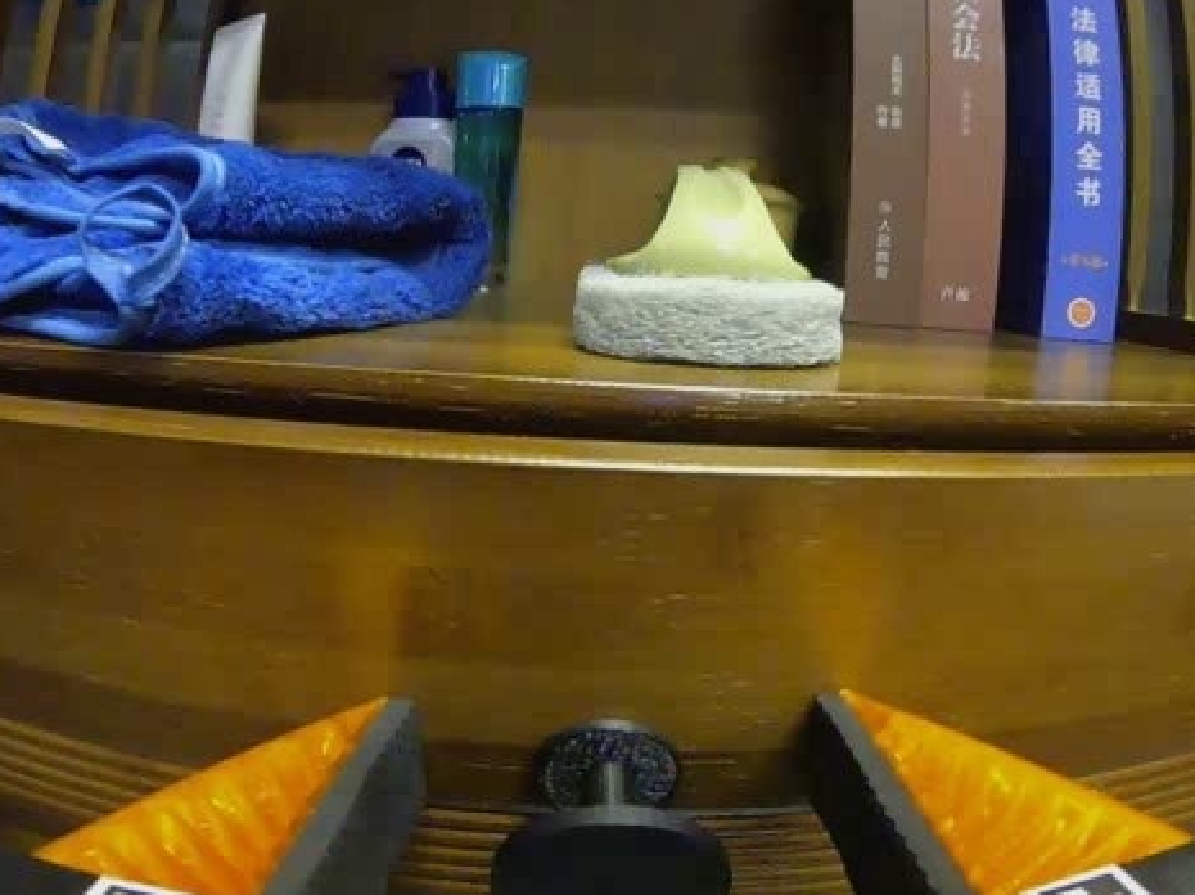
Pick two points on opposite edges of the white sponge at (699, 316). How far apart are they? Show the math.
Physical size ≈ 6.7 cm
Edges: (574, 308), (840, 327)
Size in pixels = √((840 - 574)² + (327 - 308)²) = 267 px
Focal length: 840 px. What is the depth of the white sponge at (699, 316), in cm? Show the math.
Depth = focal length × physical size / size in pixels = 840 × 6.7 / 267 = 21.1 cm
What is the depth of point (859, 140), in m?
0.34
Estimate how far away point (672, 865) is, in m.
0.10
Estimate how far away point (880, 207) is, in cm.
34.4
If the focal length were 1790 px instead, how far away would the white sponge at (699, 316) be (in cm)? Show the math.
Depth = focal length × physical size / size in pixels = 1790 × 6.7 / 267 = 44.9 cm
